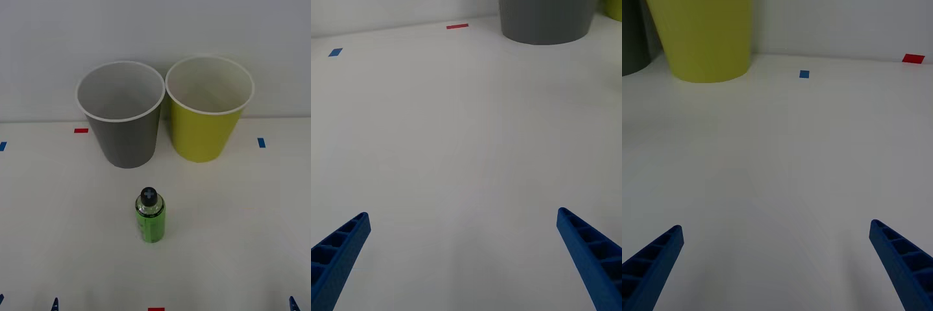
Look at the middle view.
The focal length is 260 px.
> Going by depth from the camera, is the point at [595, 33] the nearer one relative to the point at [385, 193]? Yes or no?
no
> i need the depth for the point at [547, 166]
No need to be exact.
221 mm from the camera.
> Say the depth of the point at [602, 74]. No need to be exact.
It's roughly 328 mm from the lens.
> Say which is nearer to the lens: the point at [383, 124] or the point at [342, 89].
The point at [383, 124] is closest.
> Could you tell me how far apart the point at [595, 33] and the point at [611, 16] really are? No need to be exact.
~89 mm
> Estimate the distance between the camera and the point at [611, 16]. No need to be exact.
Estimated at 469 mm.
